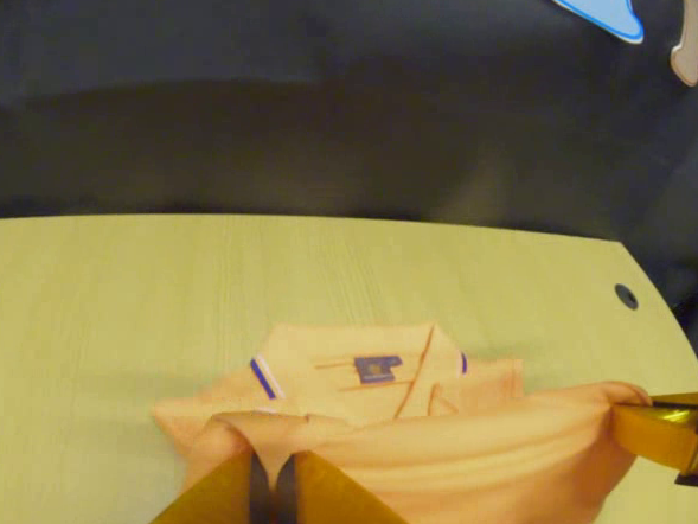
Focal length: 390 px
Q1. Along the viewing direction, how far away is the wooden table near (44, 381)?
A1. 22.5 cm.

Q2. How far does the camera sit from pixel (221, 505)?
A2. 8.5 cm.

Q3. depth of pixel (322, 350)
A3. 32.1 cm.

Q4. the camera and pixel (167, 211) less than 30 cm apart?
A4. No.

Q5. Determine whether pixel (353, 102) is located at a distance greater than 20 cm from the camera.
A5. Yes.

